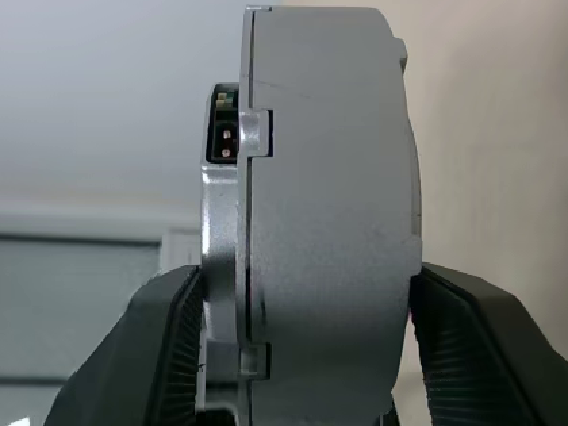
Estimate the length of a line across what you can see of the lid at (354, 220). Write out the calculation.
True size ≈ 3.0 cm
Edges: (239, 218), (419, 222)
Size in the image = √((419 - 239)² + (222 - 218)²) = 180 px
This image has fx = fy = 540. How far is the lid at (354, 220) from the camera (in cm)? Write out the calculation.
Depth = focal length · true size / size in the image = 540 · 3.0 / 180 = 9.0 cm
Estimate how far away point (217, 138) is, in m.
0.10
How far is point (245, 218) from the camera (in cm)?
9.0
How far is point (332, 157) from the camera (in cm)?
9.4
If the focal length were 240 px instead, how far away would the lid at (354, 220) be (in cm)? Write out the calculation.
Depth = focal length · true size / size in the image = 240 · 3.0 / 180 = 4.0 cm
